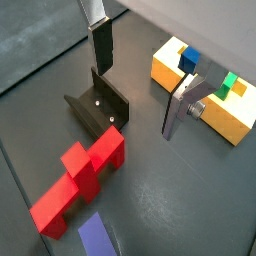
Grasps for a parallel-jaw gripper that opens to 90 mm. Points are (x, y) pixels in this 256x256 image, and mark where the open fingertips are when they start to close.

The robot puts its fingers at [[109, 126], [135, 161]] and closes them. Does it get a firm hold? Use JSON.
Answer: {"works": false, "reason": "off_balance"}

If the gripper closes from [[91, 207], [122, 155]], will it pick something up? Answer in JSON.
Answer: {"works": false, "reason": "misses"}

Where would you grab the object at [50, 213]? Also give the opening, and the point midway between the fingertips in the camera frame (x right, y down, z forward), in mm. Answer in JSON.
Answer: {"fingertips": [[60, 164], [78, 202]], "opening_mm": 56, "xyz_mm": [-82, 60, 228]}

